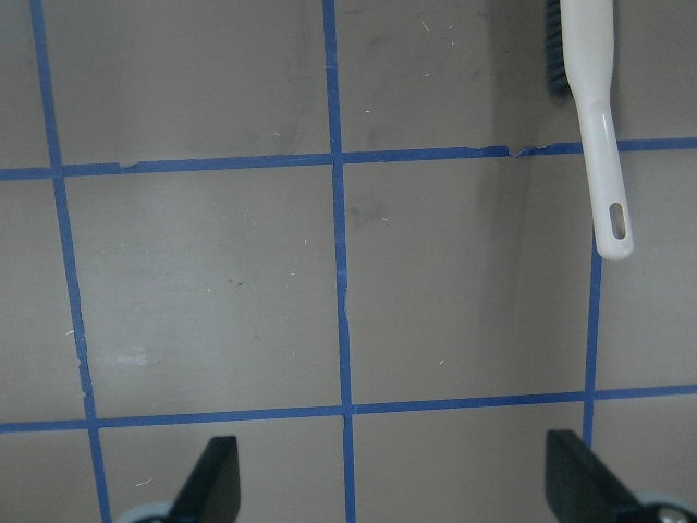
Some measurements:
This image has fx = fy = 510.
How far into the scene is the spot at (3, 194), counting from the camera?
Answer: approx. 44.1 centimetres
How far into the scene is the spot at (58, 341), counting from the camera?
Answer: approx. 46.8 centimetres
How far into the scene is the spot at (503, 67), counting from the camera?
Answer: approx. 43.4 centimetres
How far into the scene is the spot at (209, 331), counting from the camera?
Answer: approx. 47.1 centimetres
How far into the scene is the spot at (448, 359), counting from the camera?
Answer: approx. 48.4 centimetres
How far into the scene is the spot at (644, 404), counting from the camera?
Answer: approx. 50.0 centimetres
